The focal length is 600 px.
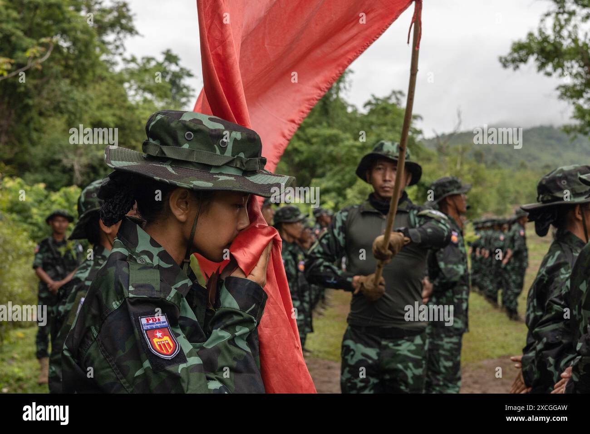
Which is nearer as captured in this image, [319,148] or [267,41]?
[267,41]

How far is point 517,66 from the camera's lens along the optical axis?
18688 mm

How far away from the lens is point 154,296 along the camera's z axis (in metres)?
1.97

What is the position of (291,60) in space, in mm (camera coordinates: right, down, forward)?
(-18, -811, 3107)

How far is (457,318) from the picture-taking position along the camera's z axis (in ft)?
23.7

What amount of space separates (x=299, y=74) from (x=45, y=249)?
7.24 meters

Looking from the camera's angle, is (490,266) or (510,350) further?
(490,266)

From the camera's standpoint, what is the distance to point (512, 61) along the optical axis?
18.7 metres

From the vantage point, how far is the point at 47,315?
941 centimetres

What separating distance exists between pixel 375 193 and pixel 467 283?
3225 millimetres

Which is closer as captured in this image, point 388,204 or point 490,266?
point 388,204

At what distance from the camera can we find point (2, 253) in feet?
27.9

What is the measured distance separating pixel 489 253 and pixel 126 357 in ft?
60.2

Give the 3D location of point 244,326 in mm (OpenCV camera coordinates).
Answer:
(-176, 382, 2088)

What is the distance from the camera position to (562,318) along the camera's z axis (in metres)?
3.39

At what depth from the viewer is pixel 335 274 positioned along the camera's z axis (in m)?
4.98

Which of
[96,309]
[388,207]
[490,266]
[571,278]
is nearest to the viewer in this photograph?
[96,309]

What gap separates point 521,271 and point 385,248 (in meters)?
12.0

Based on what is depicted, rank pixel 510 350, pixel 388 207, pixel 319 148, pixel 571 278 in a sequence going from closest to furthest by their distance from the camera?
pixel 571 278 < pixel 388 207 < pixel 510 350 < pixel 319 148

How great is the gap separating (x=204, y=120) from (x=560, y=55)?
1766 cm

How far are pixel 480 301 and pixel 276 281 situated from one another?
17284 millimetres

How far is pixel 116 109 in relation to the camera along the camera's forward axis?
33.2 meters

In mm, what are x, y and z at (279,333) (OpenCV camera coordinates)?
(-61, 470, 2418)
